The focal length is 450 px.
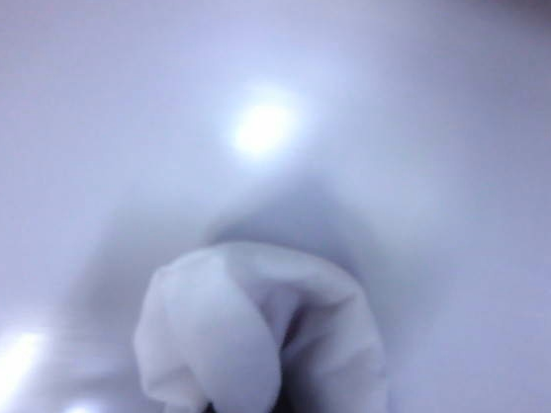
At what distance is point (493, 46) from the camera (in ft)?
0.340

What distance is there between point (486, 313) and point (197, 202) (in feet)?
0.251

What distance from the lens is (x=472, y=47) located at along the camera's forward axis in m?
0.104

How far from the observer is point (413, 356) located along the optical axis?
0.365ft

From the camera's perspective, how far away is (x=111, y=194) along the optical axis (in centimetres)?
11.5

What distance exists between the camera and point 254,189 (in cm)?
11.2

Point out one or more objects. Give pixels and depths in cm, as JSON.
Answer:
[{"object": "wet wipes", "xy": [261, 334], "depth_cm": 10.4}, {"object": "table", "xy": [449, 161], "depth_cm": 10.6}]

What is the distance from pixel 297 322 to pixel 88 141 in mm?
67

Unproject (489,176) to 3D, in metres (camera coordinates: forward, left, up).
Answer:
(0.106, -0.051, 0.007)

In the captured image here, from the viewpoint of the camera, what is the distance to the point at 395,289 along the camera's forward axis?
4.35 inches

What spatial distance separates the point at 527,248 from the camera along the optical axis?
0.351ft

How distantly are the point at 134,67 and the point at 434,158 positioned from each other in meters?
0.076

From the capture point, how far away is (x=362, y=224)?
11.0cm

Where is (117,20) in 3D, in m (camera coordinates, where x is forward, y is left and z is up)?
(0.110, 0.038, 0.045)

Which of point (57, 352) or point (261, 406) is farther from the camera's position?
point (57, 352)
